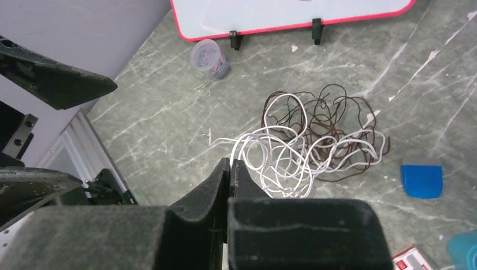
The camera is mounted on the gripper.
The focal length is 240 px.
For the small cup at column 209, row 61, the width is 52 mm.
The object referred to as the small cup at column 209, row 61 is roughly 77 mm long.
The small cup at column 209, row 61 and the teal bin at column 462, row 244 sit about 450 mm from each other.
In this image, the depth of the small blue block is roughly 312 mm.
Ranking the small cup at column 209, row 61 and the teal bin by depth, the farther comes out as the small cup.
